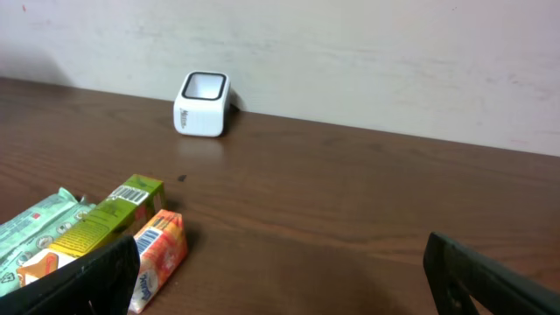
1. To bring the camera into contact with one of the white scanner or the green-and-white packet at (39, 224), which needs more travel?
the white scanner
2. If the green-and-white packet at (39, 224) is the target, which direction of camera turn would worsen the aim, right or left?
right
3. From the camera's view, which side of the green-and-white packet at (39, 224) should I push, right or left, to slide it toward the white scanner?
left
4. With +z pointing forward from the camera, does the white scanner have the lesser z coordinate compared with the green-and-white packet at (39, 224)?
no
